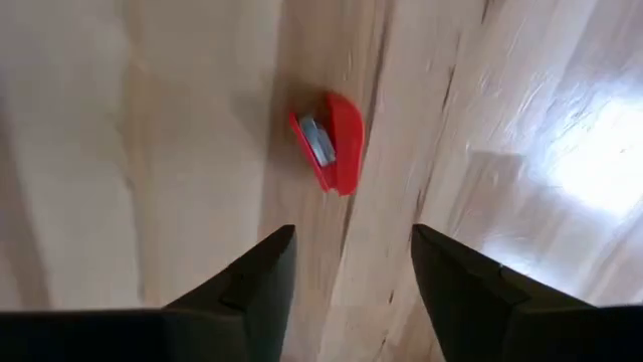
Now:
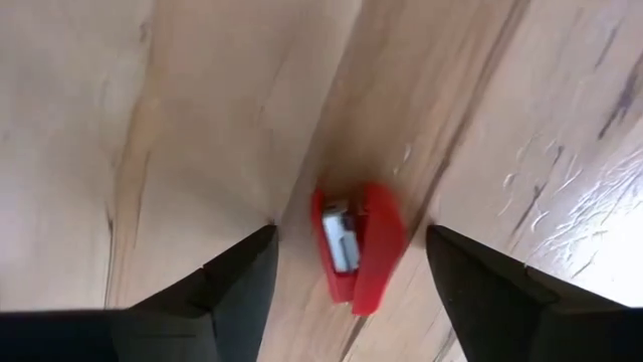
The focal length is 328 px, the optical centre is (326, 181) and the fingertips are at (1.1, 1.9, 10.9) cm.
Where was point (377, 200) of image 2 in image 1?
[336, 103]
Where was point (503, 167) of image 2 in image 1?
[424, 56]
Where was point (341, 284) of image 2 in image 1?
[326, 175]
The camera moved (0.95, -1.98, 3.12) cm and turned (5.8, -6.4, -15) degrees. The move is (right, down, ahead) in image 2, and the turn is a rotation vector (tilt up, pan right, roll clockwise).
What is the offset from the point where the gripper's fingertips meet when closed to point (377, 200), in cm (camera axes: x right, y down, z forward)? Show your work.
In image 1: (336, 103)
Lens distortion: small
Without the rotation = (336, 103) rotated by (-5.8, 6.4, 15) degrees = (388, 146)
Shift in y = 146 − 200 = -54 px
Pixels from centre = 146 − 181 = -35 px
Depth = (focal length × move down − pixels from centre × move ahead) ÷ shift = (328 × (-1.98) − (-35) × 3.12) ÷ (-54) = (-649.44 − (-109.2)) ÷ (-54) = -540.24 ÷ (-54) = 10.0 cm
Right of the camera = (x − centre x) × depth ÷ focal length = (377 − 326) × 10.0 ÷ 328 = 1.6 cm
Down from the camera = (y − centre y) × depth ÷ focal length = (200 − 181) × 10.0 ÷ 328 = 0.6 cm
Offset = (right, down, depth) − fingertips = (1.6, 0.6, 10.0) − (1.1, 1.9, 10.9) = (0.5, -1.3, -0.9) cm
Is that point where the fingertips would close? maybe
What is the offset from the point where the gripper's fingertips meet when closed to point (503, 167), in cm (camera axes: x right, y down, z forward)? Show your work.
In image 1: (424, 56)
Lens distortion: small
Without the rotation = (424, 56) rotated by (-5.8, 6.4, 15) degrees = (487, 122)
Shift in y = 122 − 167 = -45 px
Pixels from centre = 122 − 181 = -59 px
Depth = (focal length × move down − pixels from centre × move ahead) ÷ shift = (328 × (-1.98) − (-59) × 3.12) ÷ (-45) = (-649.44 − (-184.08)) ÷ (-45) = -465.36 ÷ (-45) = 10.3 cm
Right of the camera = (x − centre x) × depth ÷ focal length = (503 − 326) × 10.3 ÷ 328 = 5.6 cm
Down from the camera = (y − centre y) × depth ÷ focal length = (167 − 181) × 10.3 ÷ 328 = -0.4 cm
Offset = (right, down, depth) − fingertips = (5.6, -0.4, 10.3) − (1.1, 1.9, 10.9) = (4.5, -2.3, -0.6) cm
Is that point where the fingertips would close? no
